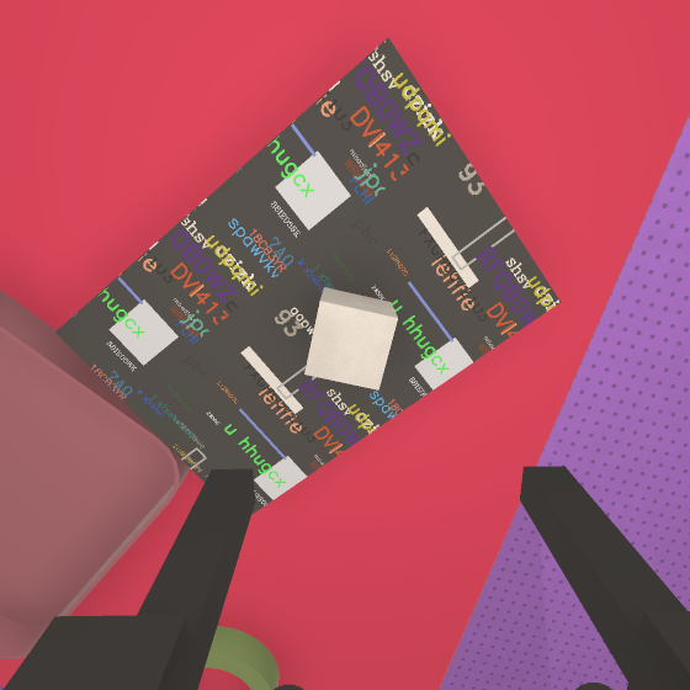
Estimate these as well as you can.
How far from the book at (267,270) is the cube at (351,339), in millimeters? -> Going straight from the cube at (351,339) to the book at (267,270) covers 68 mm.
How far is the book at (267,270) from where the picture was taken, in millimeters? -> From the lens, the book at (267,270) is about 253 mm away.
Tell me how far into the scene the cube at (351,339) sits, measured from the camera. Measure in millimeters. -> The camera sees the cube at (351,339) at a depth of 224 mm.
What is the true 3D distance from point (78,412) to point (622,277), in millimeters? -> The estimated distance from point (622,277) to point (78,412) is 1248 mm.
Depth estimate for point (622,277), please. Measure in millimeters. -> The distance between the lens and point (622,277) is 1154 mm.
Distance of point (234,585) from the lens, in millimeters? -> In this image, the depth of point (234,585) is roughly 363 mm.
Which is the more distant of point (78,412) and point (118,601)? -> Between point (118,601) and point (78,412), the one that lies farther from the camera is point (118,601).
